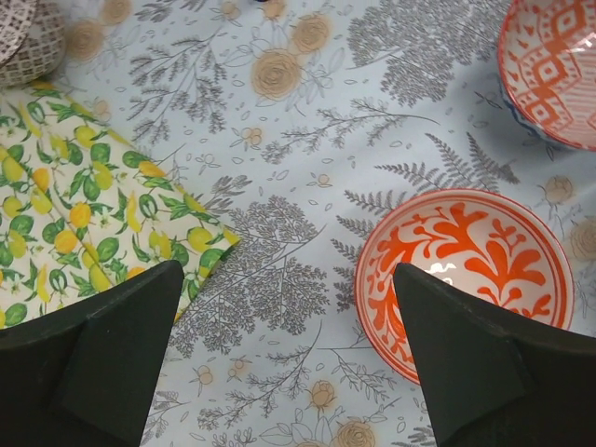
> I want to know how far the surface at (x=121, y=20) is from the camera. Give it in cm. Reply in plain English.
Along the camera's viewing axis, the surface at (x=121, y=20) is 31.6 centimetres out.
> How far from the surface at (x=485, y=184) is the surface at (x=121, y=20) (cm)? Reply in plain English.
Measured in 3D, the distance from the surface at (x=121, y=20) to the surface at (x=485, y=184) is 32.9 centimetres.
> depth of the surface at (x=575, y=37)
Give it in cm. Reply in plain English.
In this image, the depth of the surface at (x=575, y=37) is roughly 23.6 centimetres.
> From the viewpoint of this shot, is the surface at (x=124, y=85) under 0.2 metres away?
no
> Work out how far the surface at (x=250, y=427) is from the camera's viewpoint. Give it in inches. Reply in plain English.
The distance between the lens and the surface at (x=250, y=427) is 11.0 inches.
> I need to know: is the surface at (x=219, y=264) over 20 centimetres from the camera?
yes
